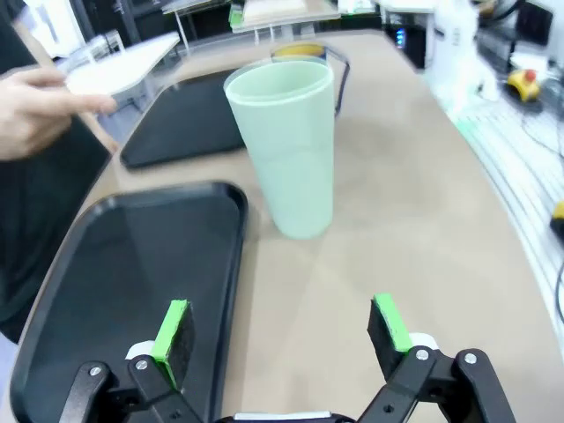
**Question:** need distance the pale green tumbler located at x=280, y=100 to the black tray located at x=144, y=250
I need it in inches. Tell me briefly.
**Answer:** ~9.5 in

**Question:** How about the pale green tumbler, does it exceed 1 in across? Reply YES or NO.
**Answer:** YES.

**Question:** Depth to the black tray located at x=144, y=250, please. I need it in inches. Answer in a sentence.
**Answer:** It's roughly 13.7 in from the lens.

